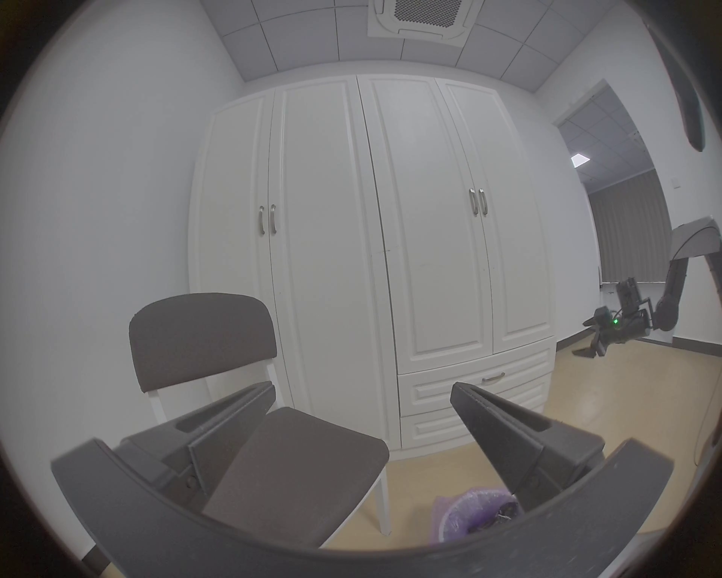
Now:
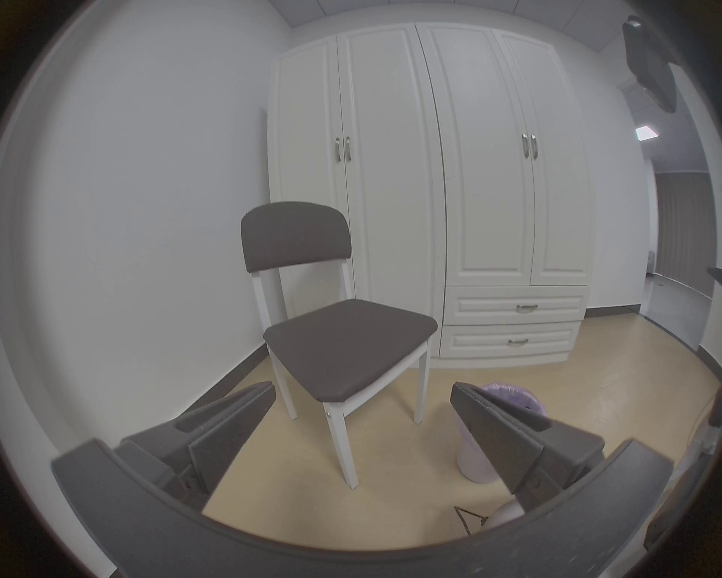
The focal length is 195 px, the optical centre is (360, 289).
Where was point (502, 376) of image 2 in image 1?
[477, 452]
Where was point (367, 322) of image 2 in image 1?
[295, 459]
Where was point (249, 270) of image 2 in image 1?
[144, 389]
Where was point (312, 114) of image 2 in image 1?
[238, 177]
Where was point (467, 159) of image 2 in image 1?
[410, 226]
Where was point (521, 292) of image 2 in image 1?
[485, 363]
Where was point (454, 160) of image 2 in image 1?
[395, 228]
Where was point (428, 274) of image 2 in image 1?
[375, 365]
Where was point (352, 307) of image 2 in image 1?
[280, 426]
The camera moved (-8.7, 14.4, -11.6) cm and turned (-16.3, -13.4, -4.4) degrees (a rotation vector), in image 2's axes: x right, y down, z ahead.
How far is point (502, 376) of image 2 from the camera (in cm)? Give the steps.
Same point in image 1: (477, 452)
Lens distortion: too large to triangulate
Estimated depth ≈ 78.6 cm
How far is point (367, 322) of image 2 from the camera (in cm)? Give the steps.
Same point in image 1: (295, 459)
Lens distortion: too large to triangulate
Estimated depth ≈ 53.4 cm
